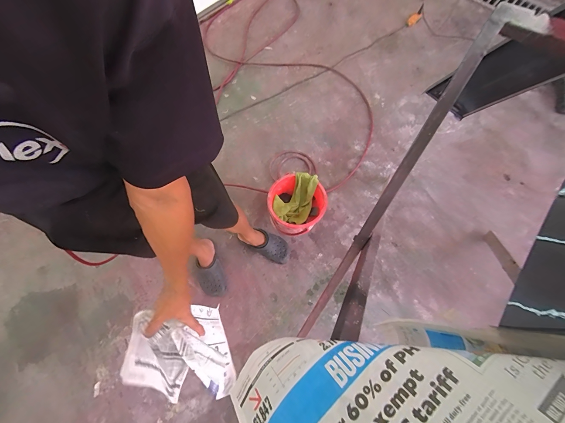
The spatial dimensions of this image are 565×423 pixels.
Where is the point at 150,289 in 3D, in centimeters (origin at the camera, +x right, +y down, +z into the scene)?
(-60.5, 35.8, 121.2)

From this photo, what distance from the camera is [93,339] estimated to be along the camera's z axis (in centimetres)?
113.7

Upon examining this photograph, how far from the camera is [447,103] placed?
1.708ft

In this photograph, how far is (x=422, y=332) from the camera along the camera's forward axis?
31.4 centimetres

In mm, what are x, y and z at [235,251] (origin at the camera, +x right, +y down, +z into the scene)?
(-227, 194, 1273)

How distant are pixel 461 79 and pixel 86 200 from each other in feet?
2.338

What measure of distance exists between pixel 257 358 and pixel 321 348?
0.078m

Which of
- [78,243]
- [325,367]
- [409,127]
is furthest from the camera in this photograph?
[409,127]

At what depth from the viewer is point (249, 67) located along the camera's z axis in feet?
5.858

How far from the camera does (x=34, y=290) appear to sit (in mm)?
1206

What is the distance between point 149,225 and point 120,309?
101.4cm

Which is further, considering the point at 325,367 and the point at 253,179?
the point at 253,179

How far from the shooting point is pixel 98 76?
17.3cm

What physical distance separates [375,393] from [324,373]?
0.050 m

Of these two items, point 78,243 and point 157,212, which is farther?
point 78,243

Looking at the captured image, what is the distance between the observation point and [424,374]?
22.5 cm

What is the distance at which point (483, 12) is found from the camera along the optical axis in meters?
2.010

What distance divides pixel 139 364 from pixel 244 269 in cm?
69.5

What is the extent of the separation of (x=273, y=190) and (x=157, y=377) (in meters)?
0.764

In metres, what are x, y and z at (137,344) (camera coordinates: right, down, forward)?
(-0.319, 0.294, 0.584)

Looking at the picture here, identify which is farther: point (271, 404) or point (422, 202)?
point (422, 202)

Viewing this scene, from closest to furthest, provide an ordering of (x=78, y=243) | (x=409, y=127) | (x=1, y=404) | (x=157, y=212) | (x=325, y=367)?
(x=325, y=367) < (x=157, y=212) < (x=78, y=243) < (x=1, y=404) < (x=409, y=127)

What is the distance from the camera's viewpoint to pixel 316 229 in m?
1.311
